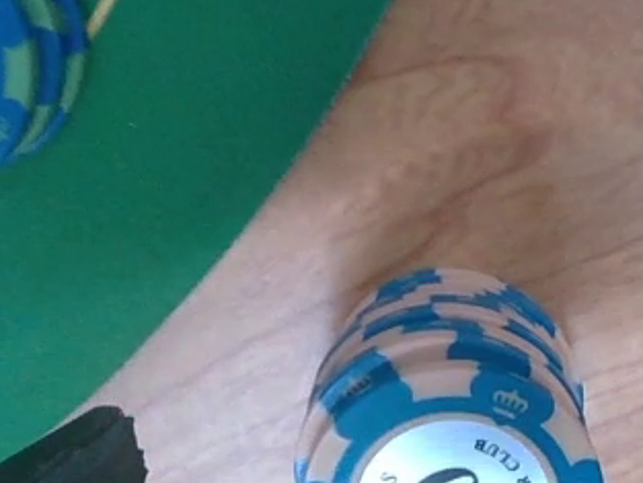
distance from camera to the surface at (428, 282):
125 mm
the surface at (547, 469) camera distance:
99 mm
the surface at (83, 329) camera range:
142 mm
the surface at (547, 469) to the surface at (428, 282) straight line:
35 mm
the surface at (87, 344) distance from lens:
143 mm
the surface at (444, 333)–the surface at (83, 329) distance:
66 mm
the surface at (239, 9) camera depth:
121 mm
